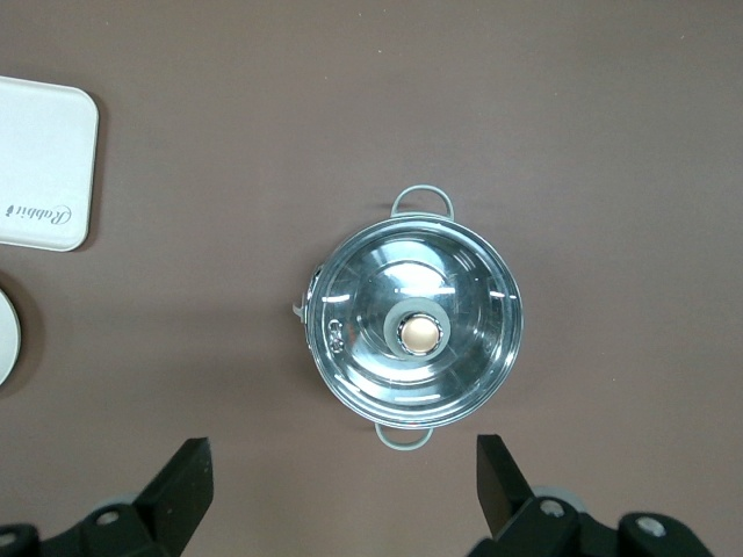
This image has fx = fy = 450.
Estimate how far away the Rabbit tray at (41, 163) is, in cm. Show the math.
Physical span ≈ 22.3 cm
Edges: (49, 84), (49, 250)
Span in the image = 250 - 84 = 166 px
Depth = focal length * physical span / span in the image = 450 * 22.3 / 166 = 60.5 cm
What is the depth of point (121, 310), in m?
0.627
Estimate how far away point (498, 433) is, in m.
0.649
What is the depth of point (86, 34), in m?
0.598
